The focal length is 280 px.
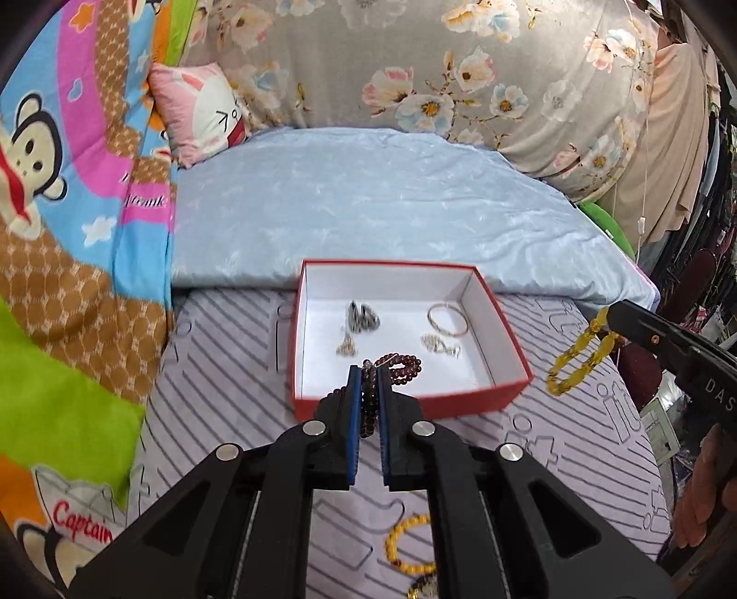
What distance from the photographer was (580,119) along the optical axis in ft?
2.43

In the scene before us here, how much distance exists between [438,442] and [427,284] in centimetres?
32.0

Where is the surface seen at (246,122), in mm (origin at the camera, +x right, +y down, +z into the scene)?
(-449, -648, 821)

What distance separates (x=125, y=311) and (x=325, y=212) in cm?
36.5

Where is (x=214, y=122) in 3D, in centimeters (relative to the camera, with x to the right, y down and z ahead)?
(-44.9, -51.7, 61.9)

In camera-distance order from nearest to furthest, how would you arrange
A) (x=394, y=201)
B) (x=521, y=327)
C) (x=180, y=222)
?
(x=521, y=327)
(x=180, y=222)
(x=394, y=201)

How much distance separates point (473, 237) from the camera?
49.3 centimetres

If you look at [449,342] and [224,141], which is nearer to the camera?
[449,342]

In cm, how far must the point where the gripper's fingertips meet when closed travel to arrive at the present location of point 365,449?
15.3

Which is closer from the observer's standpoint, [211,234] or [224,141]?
[211,234]

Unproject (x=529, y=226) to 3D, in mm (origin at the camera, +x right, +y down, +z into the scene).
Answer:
(393, -178, 595)

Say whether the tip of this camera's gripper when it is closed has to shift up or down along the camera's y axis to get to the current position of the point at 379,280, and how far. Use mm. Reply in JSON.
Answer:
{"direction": "up", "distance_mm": 59}

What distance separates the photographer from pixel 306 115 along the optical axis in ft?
2.85

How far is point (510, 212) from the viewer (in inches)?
24.58

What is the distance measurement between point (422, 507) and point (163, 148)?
811mm

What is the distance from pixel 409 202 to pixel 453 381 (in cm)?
38.6

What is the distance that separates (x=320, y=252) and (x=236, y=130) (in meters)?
0.71

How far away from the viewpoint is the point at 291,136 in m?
0.82

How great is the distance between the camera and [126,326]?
0.926 feet

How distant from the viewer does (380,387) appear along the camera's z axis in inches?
4.14

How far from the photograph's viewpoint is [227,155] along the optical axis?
67.9 cm

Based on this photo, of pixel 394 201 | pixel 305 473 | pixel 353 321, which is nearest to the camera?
pixel 305 473

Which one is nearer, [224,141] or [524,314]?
[524,314]

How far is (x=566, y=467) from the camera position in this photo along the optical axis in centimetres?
22.4

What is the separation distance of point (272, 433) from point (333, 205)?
1.313 feet

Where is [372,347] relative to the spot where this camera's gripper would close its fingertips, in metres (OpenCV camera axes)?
(0.005, 0.021, 0.198)

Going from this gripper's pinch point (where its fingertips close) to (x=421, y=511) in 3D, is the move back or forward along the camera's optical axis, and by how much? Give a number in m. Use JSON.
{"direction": "forward", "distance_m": 0.067}
